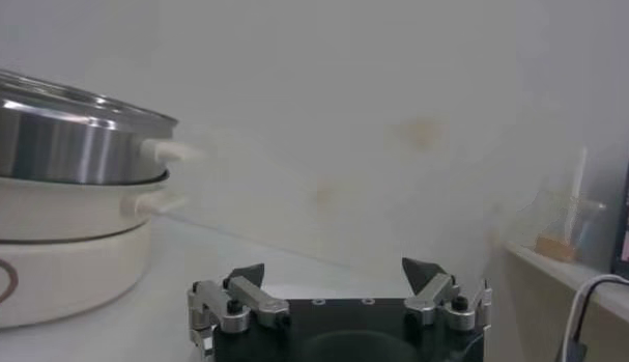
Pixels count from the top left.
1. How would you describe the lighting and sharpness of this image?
Dim, flat lighting and slightly soft
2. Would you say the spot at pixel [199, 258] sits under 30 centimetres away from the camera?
no
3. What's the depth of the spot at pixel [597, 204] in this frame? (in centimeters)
61 centimetres
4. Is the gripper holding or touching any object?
No, its jaws are open and empty.
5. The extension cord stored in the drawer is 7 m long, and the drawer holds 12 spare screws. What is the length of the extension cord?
7 m
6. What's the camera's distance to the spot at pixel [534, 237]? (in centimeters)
71 centimetres
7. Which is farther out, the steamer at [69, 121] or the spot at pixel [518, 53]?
the spot at pixel [518, 53]
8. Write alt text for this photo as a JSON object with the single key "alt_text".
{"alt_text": "An open robot gripper in front of a pale wall, with a stacked white and metal pot at the left and a shelf at the right."}
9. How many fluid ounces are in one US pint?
16 fluid ounces
